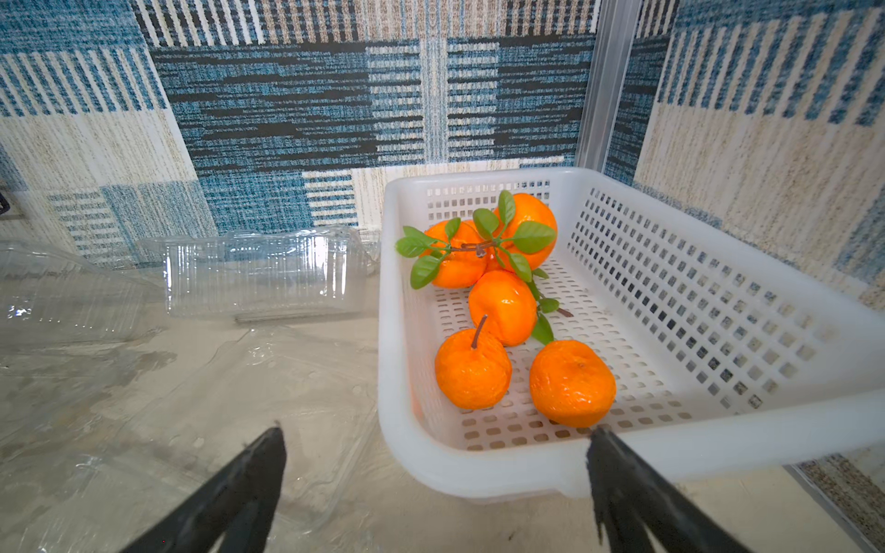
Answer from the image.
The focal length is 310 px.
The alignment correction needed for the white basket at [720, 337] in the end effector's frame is 21 centimetres right and 5 centimetres down.
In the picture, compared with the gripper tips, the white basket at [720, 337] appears higher.
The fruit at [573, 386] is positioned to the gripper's right.
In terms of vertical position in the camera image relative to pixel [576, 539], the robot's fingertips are further up.
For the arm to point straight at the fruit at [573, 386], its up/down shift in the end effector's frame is 7 centimetres down.
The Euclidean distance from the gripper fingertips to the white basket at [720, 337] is 25 centimetres.
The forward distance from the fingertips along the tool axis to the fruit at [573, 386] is 9 centimetres.
